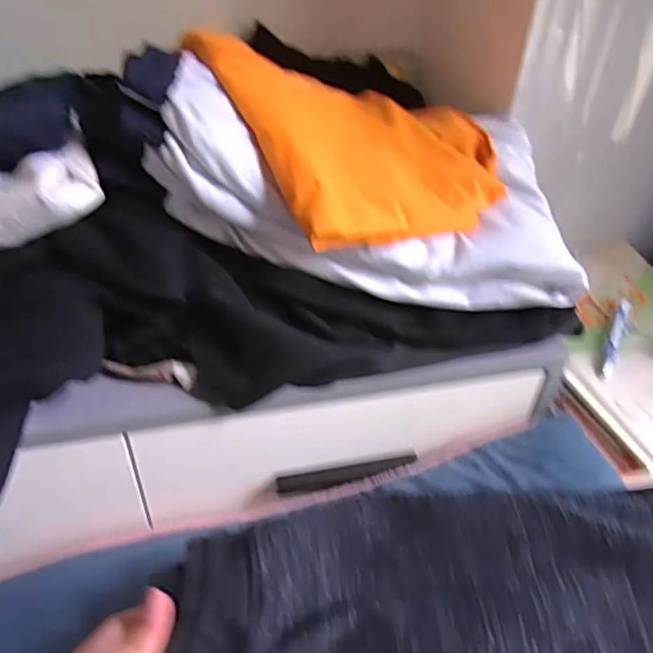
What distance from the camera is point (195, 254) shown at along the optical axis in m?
0.46

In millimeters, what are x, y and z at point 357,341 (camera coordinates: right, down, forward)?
(27, 13, 482)

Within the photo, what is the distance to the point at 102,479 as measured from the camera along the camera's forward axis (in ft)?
1.72

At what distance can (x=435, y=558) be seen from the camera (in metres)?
0.39

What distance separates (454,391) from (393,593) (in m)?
0.21

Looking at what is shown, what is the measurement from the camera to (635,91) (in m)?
0.66

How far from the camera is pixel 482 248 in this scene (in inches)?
19.68

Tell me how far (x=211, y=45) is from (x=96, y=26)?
0.41 meters

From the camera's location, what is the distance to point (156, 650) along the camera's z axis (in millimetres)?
322

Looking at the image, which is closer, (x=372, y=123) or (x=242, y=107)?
(x=242, y=107)

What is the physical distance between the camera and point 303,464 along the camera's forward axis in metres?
0.54

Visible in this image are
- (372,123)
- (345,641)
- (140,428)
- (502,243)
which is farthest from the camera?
(372,123)

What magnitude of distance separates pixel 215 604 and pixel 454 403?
0.29 meters

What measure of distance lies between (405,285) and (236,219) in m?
0.16

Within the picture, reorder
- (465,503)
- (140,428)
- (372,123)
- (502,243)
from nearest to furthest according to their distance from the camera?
(465,503)
(140,428)
(502,243)
(372,123)

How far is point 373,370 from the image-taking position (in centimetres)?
47.4

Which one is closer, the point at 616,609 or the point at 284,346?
the point at 616,609

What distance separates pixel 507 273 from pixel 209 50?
323mm

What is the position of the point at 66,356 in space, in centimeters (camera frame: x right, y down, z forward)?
(-18.4, 2.2, 39.6)

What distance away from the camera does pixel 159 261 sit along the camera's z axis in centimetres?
43.7

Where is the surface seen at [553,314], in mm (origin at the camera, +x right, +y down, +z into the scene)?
(209, -11, 516)

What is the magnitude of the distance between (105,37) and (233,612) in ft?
2.54
